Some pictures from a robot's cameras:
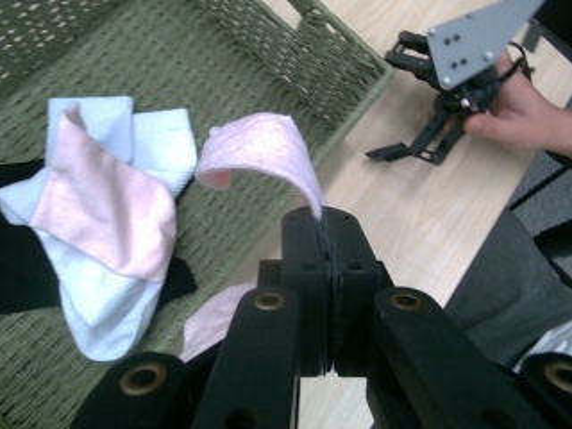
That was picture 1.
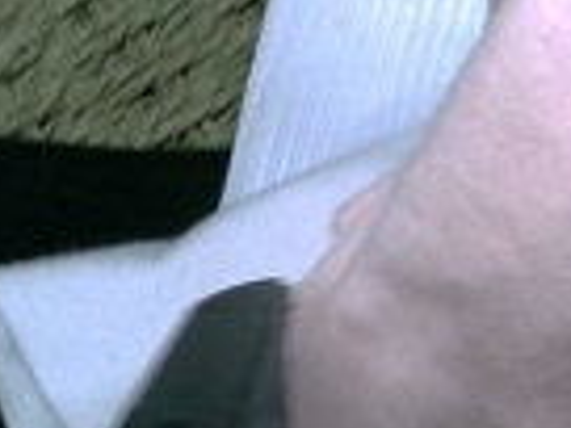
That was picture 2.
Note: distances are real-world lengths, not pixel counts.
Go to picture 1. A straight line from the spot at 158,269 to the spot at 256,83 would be 21 cm long.
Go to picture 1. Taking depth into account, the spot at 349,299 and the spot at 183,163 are 29 cm apart.
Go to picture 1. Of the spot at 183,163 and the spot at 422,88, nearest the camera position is the spot at 183,163.
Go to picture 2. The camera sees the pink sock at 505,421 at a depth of 8 cm.
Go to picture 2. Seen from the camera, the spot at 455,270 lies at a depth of 8 cm.
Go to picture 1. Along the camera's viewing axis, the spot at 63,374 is 30 cm out.
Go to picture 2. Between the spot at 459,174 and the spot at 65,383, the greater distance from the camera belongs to the spot at 65,383.
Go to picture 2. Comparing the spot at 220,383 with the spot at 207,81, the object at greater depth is the spot at 207,81.
